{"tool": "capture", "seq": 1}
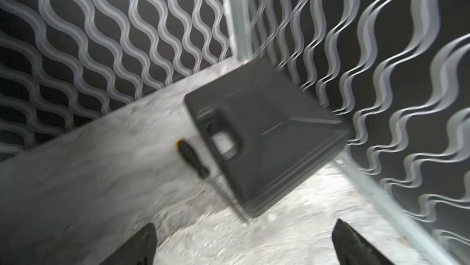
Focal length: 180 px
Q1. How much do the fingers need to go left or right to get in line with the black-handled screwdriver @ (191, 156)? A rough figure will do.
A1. 0.10 meters to the left.

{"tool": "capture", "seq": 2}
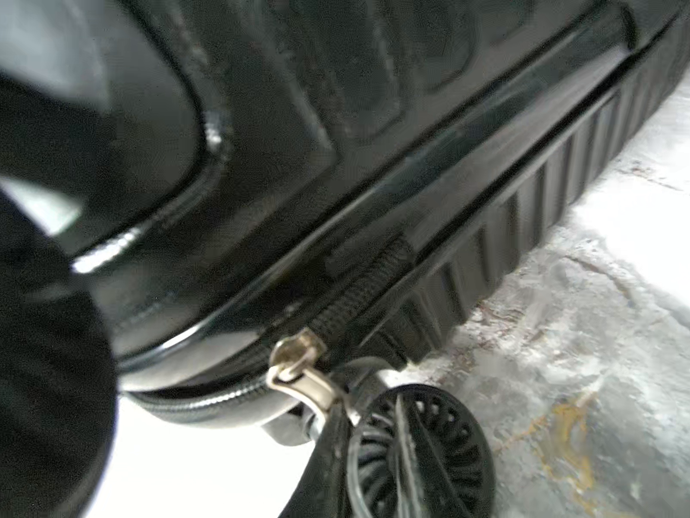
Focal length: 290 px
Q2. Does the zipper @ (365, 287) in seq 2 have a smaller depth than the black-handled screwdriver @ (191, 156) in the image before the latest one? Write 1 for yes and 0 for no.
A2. 1

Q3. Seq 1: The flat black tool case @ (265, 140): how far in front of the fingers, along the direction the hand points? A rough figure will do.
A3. 0.17 meters.

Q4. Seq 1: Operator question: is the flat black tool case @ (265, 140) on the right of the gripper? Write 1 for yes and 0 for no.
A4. 1

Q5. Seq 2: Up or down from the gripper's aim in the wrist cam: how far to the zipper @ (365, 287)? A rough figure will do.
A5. 0.04 meters up.

